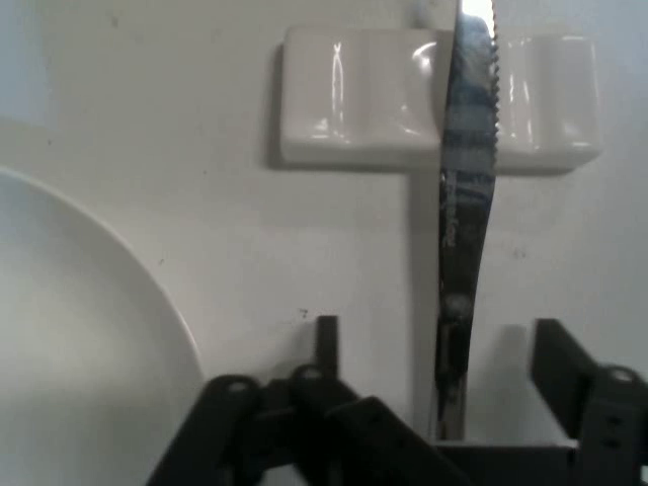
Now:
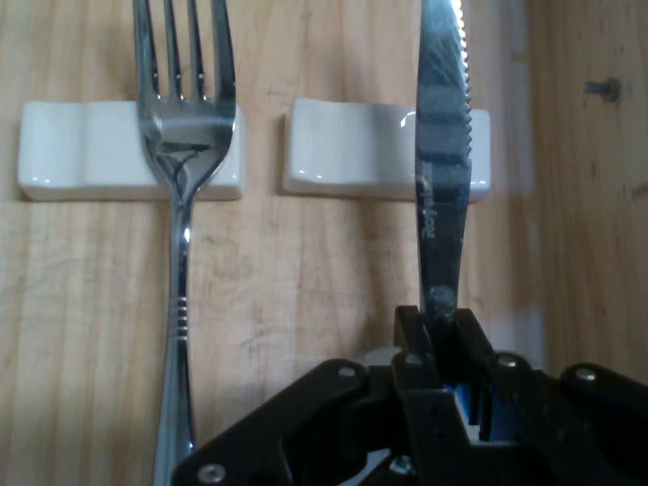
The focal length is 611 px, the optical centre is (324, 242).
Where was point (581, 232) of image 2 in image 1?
out of view
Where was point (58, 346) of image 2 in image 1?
out of view
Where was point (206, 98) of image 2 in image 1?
out of view
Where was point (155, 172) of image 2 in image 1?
out of view
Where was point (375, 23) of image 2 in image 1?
out of view
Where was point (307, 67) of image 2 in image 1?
out of view
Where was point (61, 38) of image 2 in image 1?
out of view
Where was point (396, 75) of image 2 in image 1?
out of view
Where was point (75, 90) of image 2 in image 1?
out of view
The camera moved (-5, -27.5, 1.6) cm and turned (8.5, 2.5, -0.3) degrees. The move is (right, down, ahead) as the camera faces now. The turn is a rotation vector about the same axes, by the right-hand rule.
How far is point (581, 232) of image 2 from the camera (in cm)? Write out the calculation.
Match in image 1: out of view, so can't triangulate
Depth ≈ 21.8 cm
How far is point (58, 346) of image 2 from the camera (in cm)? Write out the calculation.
Match in image 1: out of view, so can't triangulate
Depth ≈ 21.2 cm
